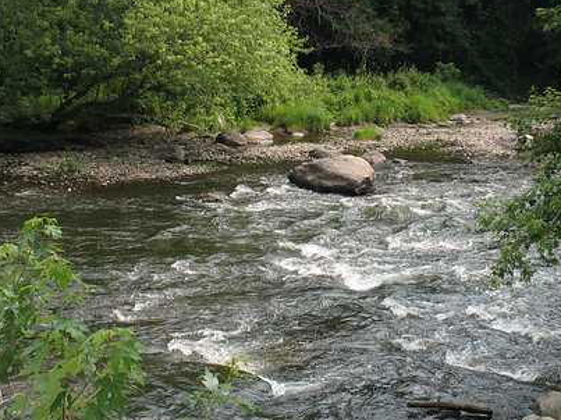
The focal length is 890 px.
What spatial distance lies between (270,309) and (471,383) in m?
3.12

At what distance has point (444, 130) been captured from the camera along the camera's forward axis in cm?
3115

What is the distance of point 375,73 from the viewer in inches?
1474

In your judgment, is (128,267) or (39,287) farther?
(128,267)

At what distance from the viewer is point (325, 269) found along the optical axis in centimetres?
1371

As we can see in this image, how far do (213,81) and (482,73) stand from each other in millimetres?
23849

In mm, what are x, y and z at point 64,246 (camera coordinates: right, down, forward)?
(-3561, 608, 14613)

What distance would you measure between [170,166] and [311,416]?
1456 cm

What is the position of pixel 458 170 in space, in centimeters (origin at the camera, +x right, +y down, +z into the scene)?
(452, -101, 2273)

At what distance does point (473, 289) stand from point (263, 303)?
303cm

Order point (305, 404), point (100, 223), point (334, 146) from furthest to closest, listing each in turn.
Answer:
point (334, 146)
point (100, 223)
point (305, 404)

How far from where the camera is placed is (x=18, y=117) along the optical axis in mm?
24240

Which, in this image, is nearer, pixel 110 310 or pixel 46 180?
pixel 110 310

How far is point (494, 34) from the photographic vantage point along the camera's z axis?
4526 cm

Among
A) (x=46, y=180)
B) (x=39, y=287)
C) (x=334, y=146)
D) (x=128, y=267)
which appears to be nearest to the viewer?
(x=39, y=287)

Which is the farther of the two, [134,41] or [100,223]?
[134,41]

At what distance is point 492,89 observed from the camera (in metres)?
42.7

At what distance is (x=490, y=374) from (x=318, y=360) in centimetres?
191

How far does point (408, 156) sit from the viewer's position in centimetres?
2529

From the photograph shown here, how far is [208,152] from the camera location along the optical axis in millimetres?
24741

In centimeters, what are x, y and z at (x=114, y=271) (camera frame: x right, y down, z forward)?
(-250, 93, 1337)

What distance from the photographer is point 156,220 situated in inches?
662

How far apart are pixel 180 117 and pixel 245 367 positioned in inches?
622
